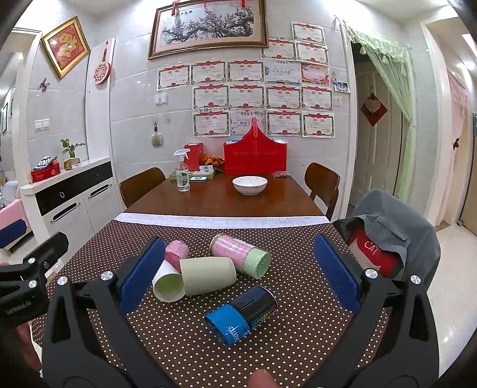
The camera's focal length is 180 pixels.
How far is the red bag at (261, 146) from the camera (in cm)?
117.6
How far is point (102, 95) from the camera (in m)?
1.200
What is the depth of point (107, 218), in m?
1.317
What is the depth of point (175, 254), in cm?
36.4
